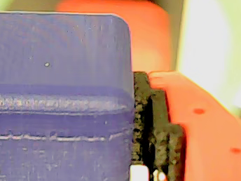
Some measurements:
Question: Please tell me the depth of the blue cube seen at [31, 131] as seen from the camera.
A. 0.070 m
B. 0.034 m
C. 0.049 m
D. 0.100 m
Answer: D. 0.100 m

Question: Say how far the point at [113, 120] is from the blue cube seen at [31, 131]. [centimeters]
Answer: 1.8 cm.

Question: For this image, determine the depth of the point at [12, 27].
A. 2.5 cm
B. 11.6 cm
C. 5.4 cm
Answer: B. 11.6 cm

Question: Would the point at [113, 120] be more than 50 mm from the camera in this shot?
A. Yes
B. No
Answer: A. Yes

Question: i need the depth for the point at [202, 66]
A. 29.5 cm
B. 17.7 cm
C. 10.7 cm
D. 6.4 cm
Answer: A. 29.5 cm

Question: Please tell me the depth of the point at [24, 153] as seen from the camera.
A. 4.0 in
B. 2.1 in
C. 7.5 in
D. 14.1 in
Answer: A. 4.0 in

